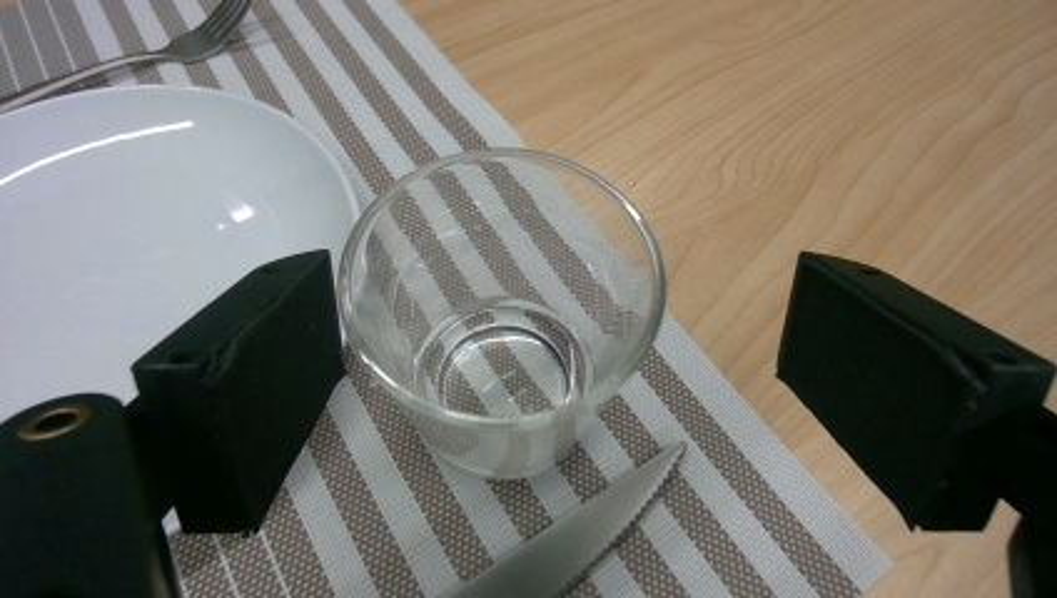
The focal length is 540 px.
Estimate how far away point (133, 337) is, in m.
0.20
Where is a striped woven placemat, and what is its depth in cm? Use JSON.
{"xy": [734, 487], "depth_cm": 18.4}
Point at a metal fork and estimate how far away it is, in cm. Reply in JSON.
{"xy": [193, 46], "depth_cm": 27.7}
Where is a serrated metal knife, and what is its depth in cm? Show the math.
Position in the image: (587, 529)
Edges: (559, 519), (589, 565)
Size in the image = √((589 − 559)² + (565 − 519)²) = 55 px
Actual size ≈ 1.6 cm
Distance = focal length × actual size ÷ size in the image = 540 × 1.6 ÷ 55 = 15.7 cm
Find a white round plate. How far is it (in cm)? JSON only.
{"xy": [135, 210], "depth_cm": 22.7}
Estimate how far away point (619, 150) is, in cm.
25.7
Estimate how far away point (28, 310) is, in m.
0.20
